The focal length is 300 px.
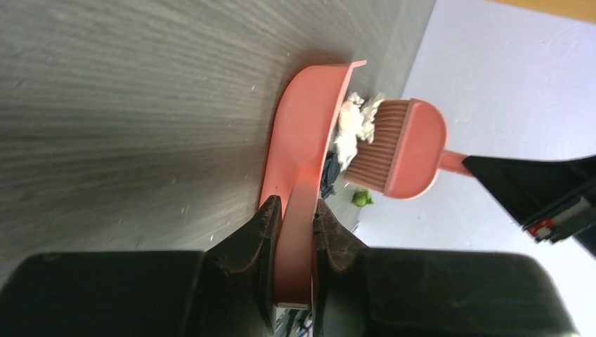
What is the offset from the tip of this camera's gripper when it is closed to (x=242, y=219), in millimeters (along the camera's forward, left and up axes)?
(33, 31, -12)

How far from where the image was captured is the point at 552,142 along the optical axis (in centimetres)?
59.4

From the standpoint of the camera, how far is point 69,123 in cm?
7.6

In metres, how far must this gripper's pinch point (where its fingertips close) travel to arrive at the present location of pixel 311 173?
0.02

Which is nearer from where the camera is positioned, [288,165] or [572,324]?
[572,324]

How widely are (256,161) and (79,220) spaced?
9.5 cm

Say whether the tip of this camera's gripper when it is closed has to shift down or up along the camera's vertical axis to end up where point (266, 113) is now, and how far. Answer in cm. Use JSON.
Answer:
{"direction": "up", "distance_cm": 4.8}

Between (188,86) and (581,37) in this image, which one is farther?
(581,37)

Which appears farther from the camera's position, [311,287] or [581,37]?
[581,37]

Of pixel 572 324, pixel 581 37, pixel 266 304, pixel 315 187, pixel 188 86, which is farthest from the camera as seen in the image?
pixel 581 37

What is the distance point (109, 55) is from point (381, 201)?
72.6cm

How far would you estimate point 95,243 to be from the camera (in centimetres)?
9.6

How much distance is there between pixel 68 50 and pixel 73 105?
0.01m

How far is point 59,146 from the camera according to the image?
0.08 m

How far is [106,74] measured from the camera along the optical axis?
80mm

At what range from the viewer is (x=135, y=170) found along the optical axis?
0.326ft

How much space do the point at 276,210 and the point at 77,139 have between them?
0.07 metres

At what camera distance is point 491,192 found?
0.29 metres

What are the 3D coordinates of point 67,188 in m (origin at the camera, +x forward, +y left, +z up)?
(0.082, 0.063, -0.005)

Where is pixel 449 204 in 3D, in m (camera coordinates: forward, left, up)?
(0.683, -0.342, -0.077)

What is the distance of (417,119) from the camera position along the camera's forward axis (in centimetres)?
33.9

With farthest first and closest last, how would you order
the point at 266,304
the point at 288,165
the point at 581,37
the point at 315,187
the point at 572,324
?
1. the point at 581,37
2. the point at 288,165
3. the point at 315,187
4. the point at 266,304
5. the point at 572,324

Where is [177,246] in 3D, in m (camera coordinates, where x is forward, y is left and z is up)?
(0.134, 0.053, -0.034)

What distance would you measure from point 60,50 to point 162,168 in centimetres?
4.9

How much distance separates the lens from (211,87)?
0.387ft

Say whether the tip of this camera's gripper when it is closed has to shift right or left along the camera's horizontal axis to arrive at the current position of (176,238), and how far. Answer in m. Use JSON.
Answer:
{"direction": "left", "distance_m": 0.051}

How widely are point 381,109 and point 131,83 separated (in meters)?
0.32
